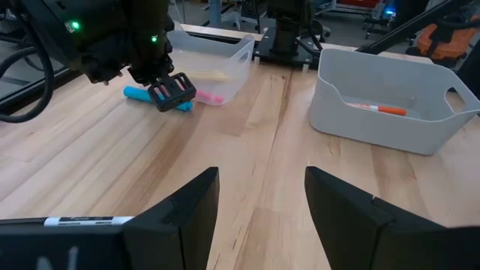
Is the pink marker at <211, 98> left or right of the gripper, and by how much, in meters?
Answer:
It's 0.062 m to the left.
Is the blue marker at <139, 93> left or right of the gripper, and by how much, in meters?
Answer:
It's 0.178 m to the left.
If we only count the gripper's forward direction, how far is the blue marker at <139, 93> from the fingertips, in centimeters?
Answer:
29.5 cm in the pointing direction.
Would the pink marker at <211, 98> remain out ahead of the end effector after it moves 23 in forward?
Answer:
no
